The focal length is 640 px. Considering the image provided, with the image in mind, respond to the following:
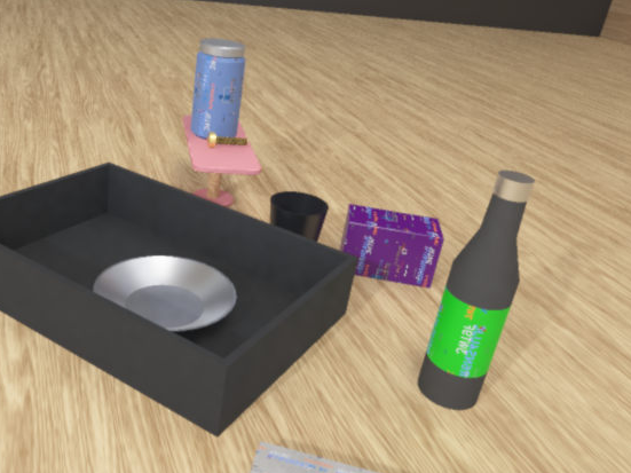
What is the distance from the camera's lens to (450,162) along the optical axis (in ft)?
4.482

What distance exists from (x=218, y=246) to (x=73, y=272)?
0.590 ft

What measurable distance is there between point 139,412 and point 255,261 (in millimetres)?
279

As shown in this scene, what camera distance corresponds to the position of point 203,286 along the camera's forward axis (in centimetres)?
73.4

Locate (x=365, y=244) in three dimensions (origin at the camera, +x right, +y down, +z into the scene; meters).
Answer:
(0.063, 0.010, 0.830)

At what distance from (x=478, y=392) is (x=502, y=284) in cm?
12.4

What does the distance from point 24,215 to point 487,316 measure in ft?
1.760

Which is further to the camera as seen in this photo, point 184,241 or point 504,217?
point 184,241

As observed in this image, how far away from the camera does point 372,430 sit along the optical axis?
0.591 meters

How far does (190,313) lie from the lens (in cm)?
69.2

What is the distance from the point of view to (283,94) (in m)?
1.675

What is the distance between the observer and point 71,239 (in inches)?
31.43

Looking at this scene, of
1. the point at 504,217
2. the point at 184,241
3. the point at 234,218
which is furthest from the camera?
the point at 184,241

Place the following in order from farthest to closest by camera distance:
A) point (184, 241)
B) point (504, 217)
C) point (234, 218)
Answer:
point (184, 241) > point (234, 218) > point (504, 217)

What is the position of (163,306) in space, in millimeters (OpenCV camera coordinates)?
(-167, 77, 695)

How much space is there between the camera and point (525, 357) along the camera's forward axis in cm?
74.5

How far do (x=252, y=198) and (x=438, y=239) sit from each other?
1.079 ft

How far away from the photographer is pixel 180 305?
0.703 m

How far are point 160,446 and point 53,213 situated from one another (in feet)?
1.289

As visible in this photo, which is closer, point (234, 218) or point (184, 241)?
point (234, 218)

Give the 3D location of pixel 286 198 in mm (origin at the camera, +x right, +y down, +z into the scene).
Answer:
(-37, -49, 828)

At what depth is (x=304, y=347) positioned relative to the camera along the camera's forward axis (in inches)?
26.31
